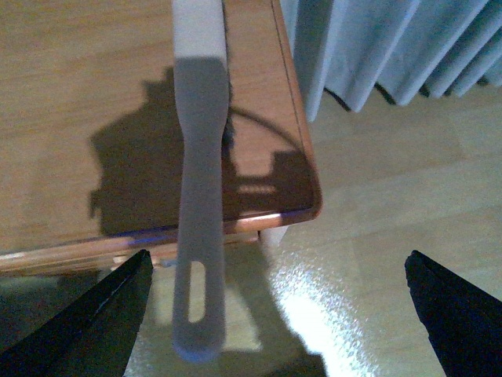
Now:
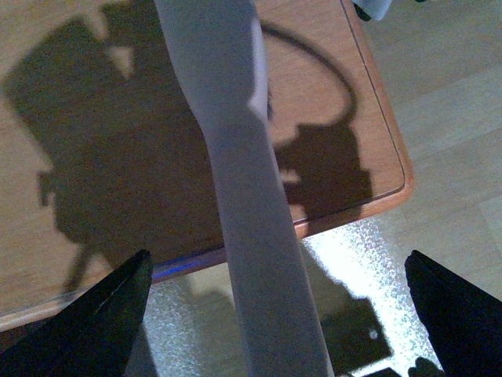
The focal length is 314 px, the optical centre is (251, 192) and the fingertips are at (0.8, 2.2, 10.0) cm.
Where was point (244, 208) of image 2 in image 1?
[193, 181]
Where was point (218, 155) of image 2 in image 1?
[188, 148]
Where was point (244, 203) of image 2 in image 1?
[193, 179]
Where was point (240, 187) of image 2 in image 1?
[196, 168]
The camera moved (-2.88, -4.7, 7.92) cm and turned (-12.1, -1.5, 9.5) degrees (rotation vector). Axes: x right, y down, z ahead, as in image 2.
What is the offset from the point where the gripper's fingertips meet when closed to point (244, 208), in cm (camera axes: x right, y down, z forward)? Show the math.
Match in image 1: (193, 181)
Lens distortion: small
Without the rotation = (193, 181) rotated by (12.1, 1.5, -9.5) degrees = (193, 123)
Parallax in y = 123 - 208 = -85 px
Pixels from centre = 123 - 192 = -69 px
Depth = (focal length · move down - pixels from centre · move ahead) / parallax = (314 · (-4.7) - (-69) · 7.92) / (-85) = (-1475.8 - (-546.48)) / (-85) = -929.32 / (-85) = 10.9 cm
Right of the camera = (x - centre x) · depth / focal length = (244 - 251) · 10.9 / 314 = -0.2 cm
Down from the camera = (y - centre y) · depth / focal length = (208 - 192) · 10.9 / 314 = 0.6 cm
Offset = (right, down, depth) - fingertips = (-0.2, 0.6, 10.9) - (0.8, 2.2, 10.0) = (-1.0, -1.6, 0.9) cm
If I closed now, would that point be between the fingertips? no
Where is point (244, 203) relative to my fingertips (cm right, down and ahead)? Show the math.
Match in image 1: (193, 179)
Lens distortion: small
Without the rotation = (193, 179) rotated by (12.1, 1.5, -9.5) degrees = (193, 121)
Parallax in y = 121 - 203 = -82 px
Pixels from centre = 121 - 192 = -71 px
Depth = (focal length · move down - pixels from centre · move ahead) / parallax = (314 · (-4.7) - (-71) · 7.92) / (-82) = (-1475.8 - (-562.32)) / (-82) = -913.48 / (-82) = 11.1 cm
Right of the camera = (x - centre x) · depth / focal length = (244 - 251) · 11.1 / 314 = -0.2 cm
Down from the camera = (y - centre y) · depth / focal length = (203 - 192) · 11.1 / 314 = 0.4 cm
Offset = (right, down, depth) - fingertips = (-0.2, 0.4, 11.1) - (0.8, 2.2, 10.0) = (-1.0, -1.8, 1.1) cm
If I closed now, would that point be between the fingertips? no
